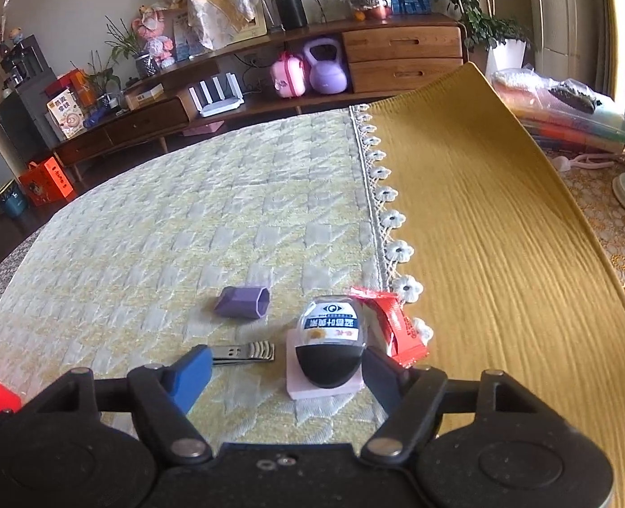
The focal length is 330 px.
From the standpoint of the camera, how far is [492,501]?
0.037 m

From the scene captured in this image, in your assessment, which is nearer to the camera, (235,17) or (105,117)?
(235,17)

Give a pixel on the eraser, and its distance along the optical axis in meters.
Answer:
(295, 383), 0.170 meters

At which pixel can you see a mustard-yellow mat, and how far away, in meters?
(497, 237), 0.226 meters

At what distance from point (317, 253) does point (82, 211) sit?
1.281 ft

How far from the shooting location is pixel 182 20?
1.389m

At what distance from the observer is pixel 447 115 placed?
0.352 metres

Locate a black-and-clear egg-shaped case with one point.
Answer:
(331, 342)

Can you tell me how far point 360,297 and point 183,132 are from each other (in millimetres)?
1950

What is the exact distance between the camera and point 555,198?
0.234 metres

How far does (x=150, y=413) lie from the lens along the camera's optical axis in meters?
0.062

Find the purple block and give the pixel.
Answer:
(243, 302)

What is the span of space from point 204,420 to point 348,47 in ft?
4.670

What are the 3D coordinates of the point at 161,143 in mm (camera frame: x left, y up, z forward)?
(839, 640, 1689)

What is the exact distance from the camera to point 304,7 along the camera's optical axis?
4.444 feet

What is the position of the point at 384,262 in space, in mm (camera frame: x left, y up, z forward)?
(-50, -6, 231)

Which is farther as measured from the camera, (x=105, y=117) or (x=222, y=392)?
(x=105, y=117)

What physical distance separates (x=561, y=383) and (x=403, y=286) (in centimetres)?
12.1

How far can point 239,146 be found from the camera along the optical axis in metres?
0.420

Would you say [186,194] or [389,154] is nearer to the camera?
[389,154]

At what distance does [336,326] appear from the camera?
0.565ft

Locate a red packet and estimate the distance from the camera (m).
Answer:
(398, 326), 0.171 m
